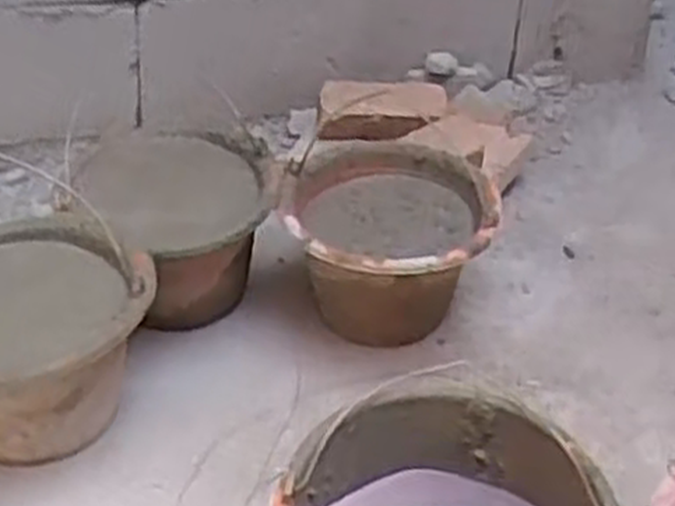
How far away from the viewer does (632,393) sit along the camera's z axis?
119.2 centimetres

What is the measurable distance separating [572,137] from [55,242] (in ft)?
2.91

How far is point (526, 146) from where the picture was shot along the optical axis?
154.5 cm

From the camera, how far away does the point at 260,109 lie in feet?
5.41

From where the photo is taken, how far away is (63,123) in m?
1.52

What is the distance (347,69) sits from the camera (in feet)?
5.31

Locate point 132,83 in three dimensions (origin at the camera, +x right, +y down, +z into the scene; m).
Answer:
(-0.294, -0.245, 1.531)

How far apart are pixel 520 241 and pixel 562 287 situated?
11.1 centimetres

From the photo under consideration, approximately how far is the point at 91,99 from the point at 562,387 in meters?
0.78

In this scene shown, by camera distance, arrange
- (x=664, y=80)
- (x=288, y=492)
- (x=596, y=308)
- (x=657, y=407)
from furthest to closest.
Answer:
(x=664, y=80)
(x=596, y=308)
(x=657, y=407)
(x=288, y=492)

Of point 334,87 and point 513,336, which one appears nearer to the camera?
point 513,336

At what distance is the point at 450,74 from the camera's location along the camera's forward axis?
1.64m

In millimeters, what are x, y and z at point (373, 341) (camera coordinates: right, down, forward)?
(42, 101, 1212)

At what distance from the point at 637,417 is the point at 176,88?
80.8 centimetres

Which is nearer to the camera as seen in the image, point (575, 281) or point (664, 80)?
point (575, 281)

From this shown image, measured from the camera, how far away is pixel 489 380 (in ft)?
3.85

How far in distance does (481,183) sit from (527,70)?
57.9 cm

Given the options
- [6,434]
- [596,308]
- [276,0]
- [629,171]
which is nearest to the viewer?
[6,434]

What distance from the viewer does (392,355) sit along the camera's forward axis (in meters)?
1.21

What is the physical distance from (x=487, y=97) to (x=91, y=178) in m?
0.70

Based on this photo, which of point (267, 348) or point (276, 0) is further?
point (276, 0)

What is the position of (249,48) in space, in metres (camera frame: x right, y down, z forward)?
(-0.128, -0.300, 1.545)

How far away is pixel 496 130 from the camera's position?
151.4 cm
